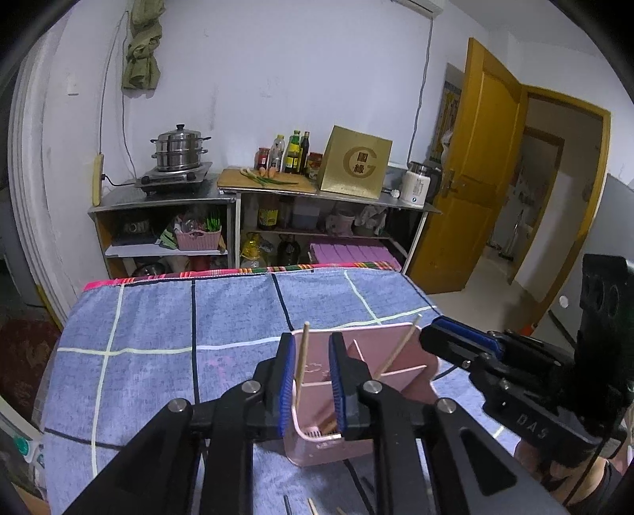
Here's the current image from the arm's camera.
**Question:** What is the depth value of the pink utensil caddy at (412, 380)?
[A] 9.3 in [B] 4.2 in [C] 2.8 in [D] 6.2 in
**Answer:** A

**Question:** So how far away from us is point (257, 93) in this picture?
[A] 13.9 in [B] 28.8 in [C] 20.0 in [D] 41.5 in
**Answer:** D

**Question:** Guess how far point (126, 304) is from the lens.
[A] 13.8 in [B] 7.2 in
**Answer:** A

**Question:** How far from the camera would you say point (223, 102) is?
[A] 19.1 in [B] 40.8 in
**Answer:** B

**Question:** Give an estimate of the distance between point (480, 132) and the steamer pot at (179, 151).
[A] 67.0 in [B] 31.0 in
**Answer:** A

